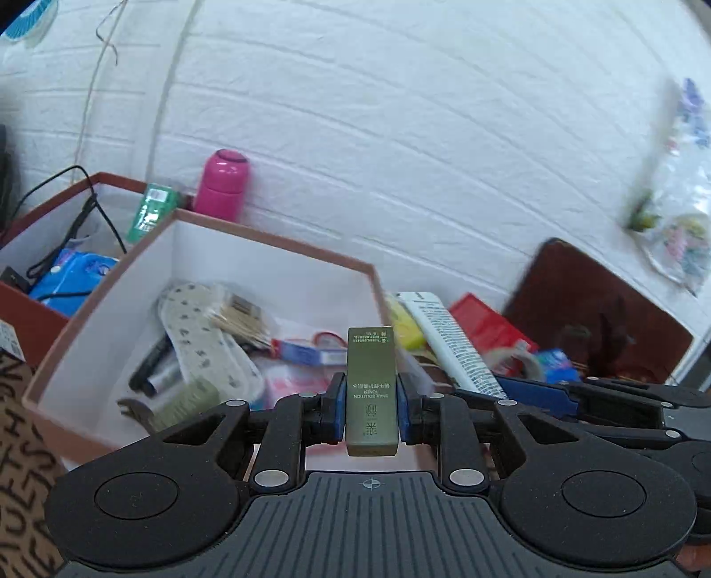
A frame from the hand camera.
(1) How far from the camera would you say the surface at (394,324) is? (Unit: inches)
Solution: 18.8 inches
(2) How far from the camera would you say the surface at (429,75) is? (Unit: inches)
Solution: 14.3 inches
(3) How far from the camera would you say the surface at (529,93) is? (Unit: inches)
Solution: 14.8 inches
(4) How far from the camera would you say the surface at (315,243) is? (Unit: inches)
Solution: 19.0 inches
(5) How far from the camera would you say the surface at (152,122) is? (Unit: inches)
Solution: 13.4 inches
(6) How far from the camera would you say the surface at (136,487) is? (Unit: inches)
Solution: 1.9 inches
